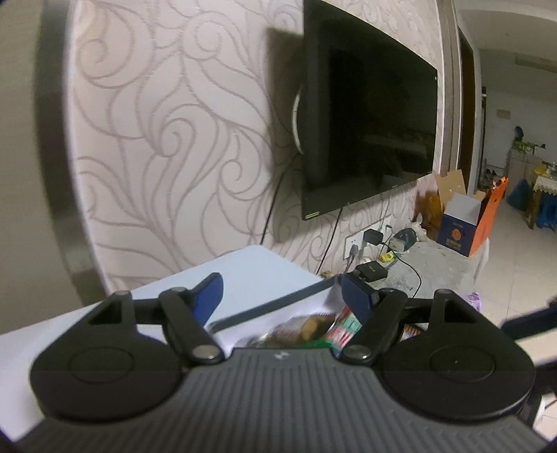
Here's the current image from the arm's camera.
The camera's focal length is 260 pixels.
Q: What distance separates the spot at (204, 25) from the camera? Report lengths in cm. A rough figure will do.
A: The depth is 40 cm.
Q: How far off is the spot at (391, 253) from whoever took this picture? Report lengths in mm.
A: Depth: 1116 mm.
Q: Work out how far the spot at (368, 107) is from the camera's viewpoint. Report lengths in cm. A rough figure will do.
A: 65 cm or so.
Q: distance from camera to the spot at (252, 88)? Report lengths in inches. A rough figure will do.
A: I'd say 20 in.
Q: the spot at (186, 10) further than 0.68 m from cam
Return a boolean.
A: false
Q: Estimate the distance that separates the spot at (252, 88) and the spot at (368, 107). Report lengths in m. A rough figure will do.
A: roughly 0.33 m
